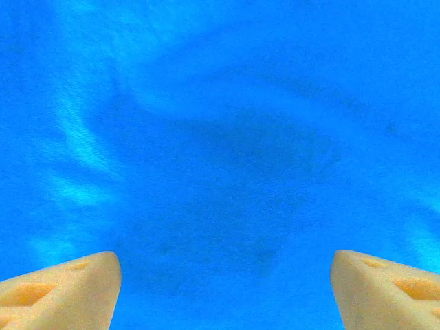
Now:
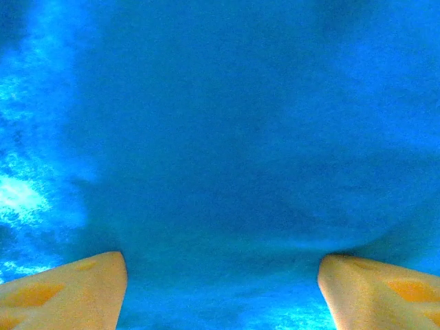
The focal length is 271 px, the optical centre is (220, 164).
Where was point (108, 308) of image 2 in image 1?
on the gripper
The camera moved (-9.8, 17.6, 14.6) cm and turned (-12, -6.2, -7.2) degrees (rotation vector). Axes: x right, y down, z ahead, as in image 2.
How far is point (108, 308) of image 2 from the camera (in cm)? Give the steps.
Same point in image 1: it moves with the camera, so can't triangulate
Depth by eye ≈ 8.2 cm
